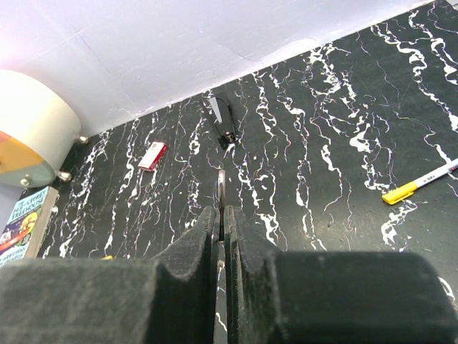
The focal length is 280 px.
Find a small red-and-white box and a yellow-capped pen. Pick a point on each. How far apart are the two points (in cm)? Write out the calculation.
Small red-and-white box: pixel (158, 148), depth ≈ 62.3 cm
Yellow-capped pen: pixel (395, 196), depth ≈ 36.1 cm
Gap in the image plane ≈ 38.2 cm
Depth gap = 62.3 − 36.1 = 26.2 cm
Straight-line distance = √(gap in the image plane² + depth gap²) = √(38.2² + 26.2²) = 46.3 cm
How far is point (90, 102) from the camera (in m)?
0.74
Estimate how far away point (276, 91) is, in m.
0.59
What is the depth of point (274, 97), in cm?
57.7
